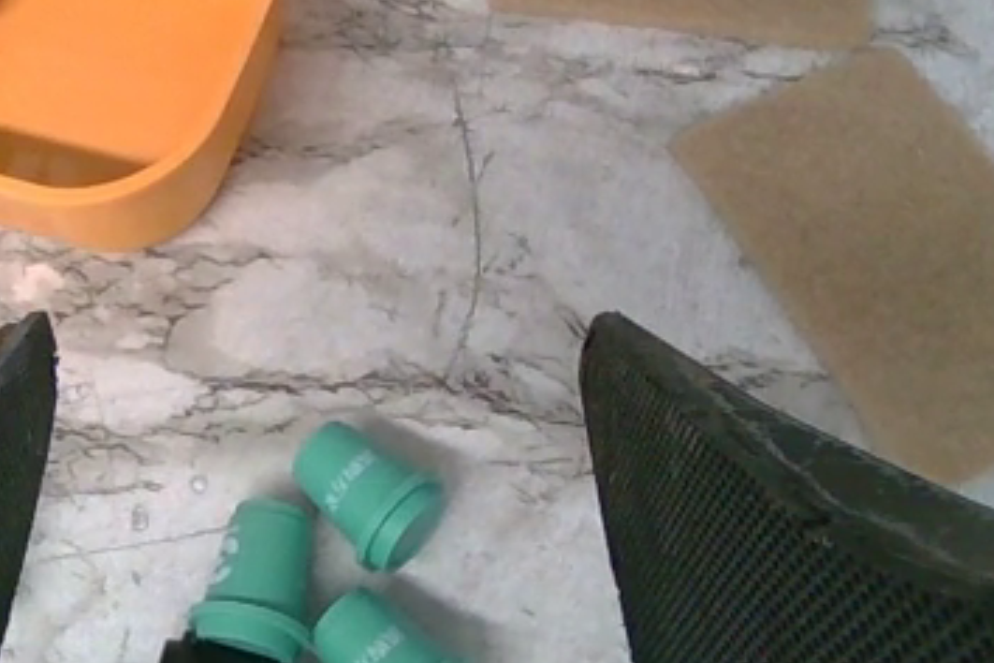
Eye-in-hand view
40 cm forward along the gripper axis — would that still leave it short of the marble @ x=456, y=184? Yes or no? No.
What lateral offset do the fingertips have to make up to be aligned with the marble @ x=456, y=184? Right 0.051 m.
